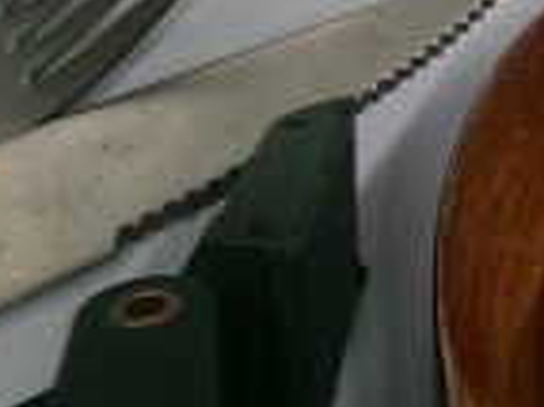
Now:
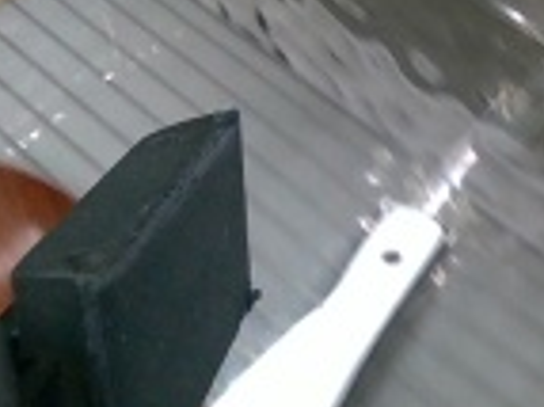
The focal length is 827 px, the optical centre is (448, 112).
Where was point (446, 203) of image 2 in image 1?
out of view
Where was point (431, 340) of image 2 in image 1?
out of view
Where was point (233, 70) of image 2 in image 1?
out of view
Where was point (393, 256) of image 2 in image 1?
out of view
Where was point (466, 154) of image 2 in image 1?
out of view
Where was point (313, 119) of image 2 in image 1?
out of view
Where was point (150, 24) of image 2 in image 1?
out of view
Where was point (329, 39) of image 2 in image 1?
out of view
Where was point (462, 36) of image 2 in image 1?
out of view
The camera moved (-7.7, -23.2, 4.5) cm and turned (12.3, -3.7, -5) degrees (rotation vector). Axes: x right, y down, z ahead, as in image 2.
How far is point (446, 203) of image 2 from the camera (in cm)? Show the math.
Match in image 1: out of view, so can't triangulate
Depth by eye ≈ 22.5 cm
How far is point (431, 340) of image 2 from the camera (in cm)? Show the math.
Match in image 1: out of view, so can't triangulate
Depth by eye ≈ 20.3 cm
